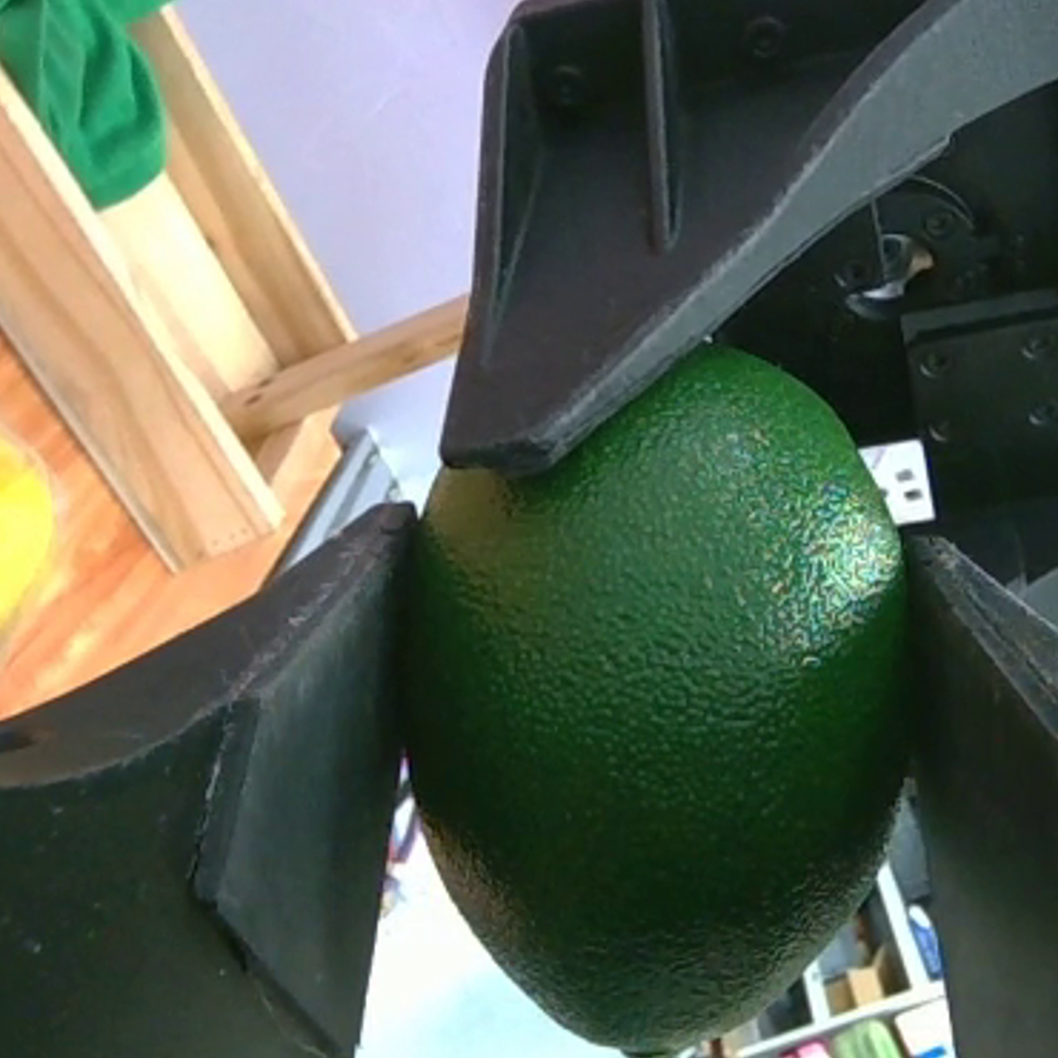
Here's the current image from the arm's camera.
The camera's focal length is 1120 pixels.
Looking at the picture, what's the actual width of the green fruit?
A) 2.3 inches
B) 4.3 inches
A
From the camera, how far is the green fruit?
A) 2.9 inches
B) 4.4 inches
B
